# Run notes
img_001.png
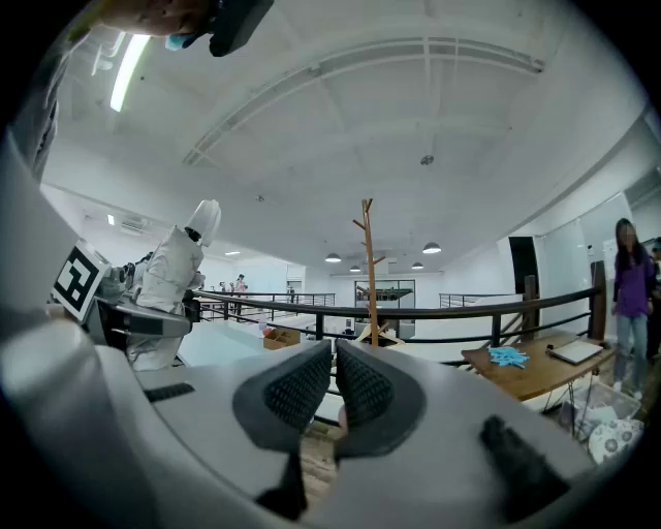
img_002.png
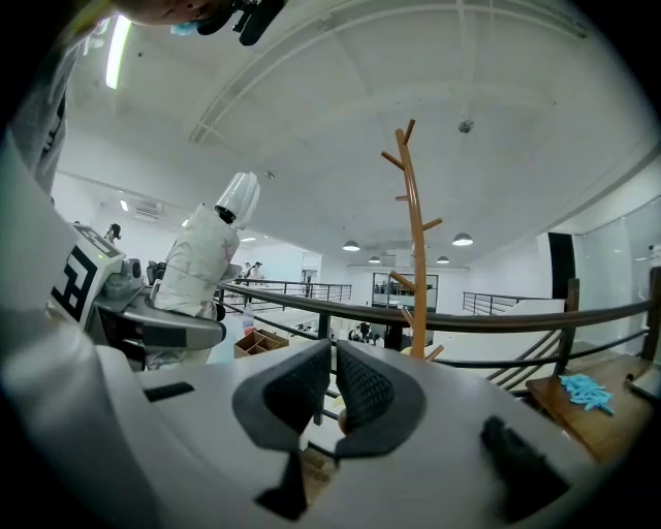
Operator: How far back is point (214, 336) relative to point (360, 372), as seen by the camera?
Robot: 0.05 m
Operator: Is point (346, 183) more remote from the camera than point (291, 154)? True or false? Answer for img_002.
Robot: true
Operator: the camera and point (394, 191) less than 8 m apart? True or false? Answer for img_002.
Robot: true
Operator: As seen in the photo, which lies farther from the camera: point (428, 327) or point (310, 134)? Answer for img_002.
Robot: point (310, 134)
